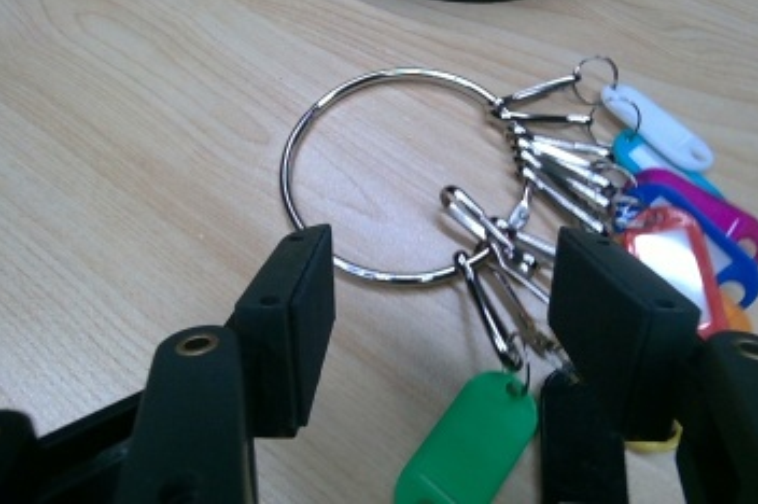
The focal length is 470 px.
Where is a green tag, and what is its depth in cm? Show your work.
Pixel: (457, 470)
Endpoints: (435, 426), (507, 474)
Size in the image = √((507 - 435)² + (474 - 426)²) = 87 px
Physical size ≈ 2.1 cm
Distance from the camera = focal length × physical size / size in the image = 470 × 2.1 / 87 = 11.3 cm
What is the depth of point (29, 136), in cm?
15.8
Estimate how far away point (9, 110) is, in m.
0.162
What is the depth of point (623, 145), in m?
0.165
